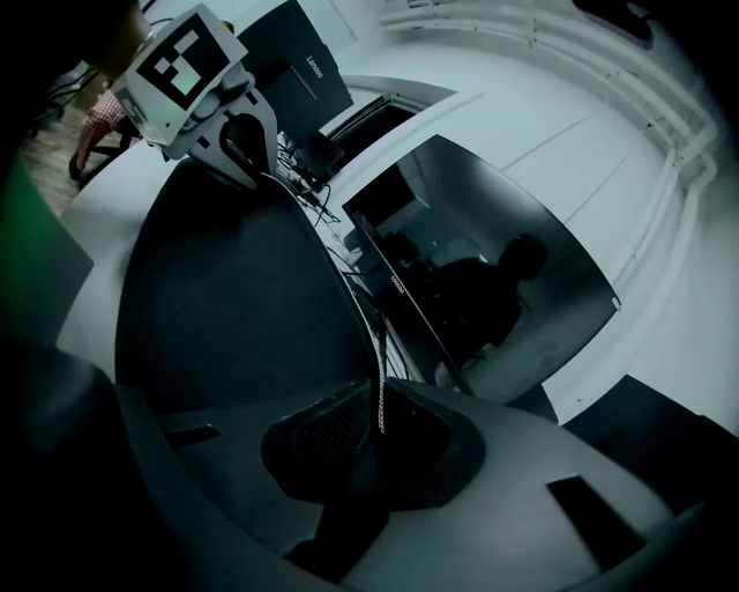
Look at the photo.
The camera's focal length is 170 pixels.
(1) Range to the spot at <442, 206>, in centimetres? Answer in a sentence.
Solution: The camera is separated from the spot at <442, 206> by 34.9cm.
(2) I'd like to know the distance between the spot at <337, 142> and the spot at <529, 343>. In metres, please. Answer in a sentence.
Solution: Between the spot at <337, 142> and the spot at <529, 343>, the distance is 1.779m.
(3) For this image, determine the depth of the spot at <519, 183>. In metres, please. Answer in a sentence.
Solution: From where the picture was taken, the spot at <519, 183> is about 0.468m away.
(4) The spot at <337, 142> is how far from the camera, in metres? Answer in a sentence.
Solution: From the lens, the spot at <337, 142> is about 1.204m away.
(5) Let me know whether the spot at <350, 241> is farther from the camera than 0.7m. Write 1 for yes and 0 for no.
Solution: 0
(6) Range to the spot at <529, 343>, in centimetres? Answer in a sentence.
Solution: The depth of the spot at <529, 343> is 23.5cm.
